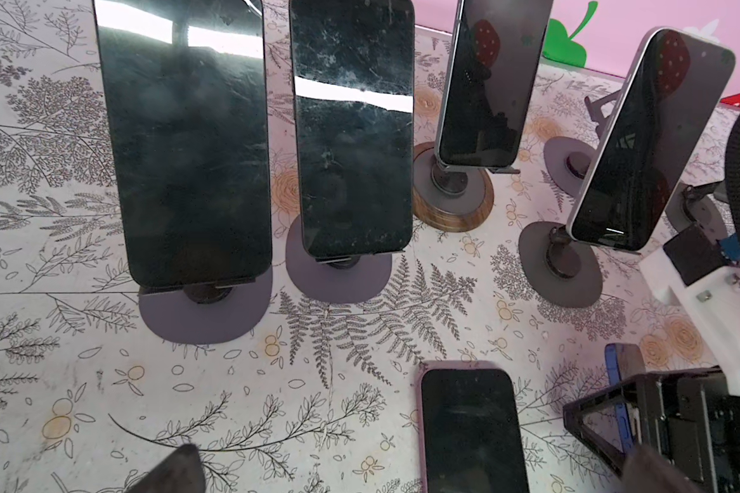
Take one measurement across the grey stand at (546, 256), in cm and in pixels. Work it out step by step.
Actual size ≈ 8.8 cm
Edges: (519, 234), (598, 298)
Size in the image = √((598 - 519)² + (298 - 234)²) = 102 px
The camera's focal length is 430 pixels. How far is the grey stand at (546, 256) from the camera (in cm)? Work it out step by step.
Distance from the camera = focal length · actual size / size in the image = 430 · 8.8 / 102 = 37.1 cm
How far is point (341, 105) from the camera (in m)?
0.248
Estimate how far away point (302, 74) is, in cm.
23.7
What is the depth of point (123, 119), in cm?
20.2
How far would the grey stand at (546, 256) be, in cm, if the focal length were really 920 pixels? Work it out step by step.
Distance from the camera = focal length · actual size / size in the image = 920 · 8.8 / 102 = 79.4 cm
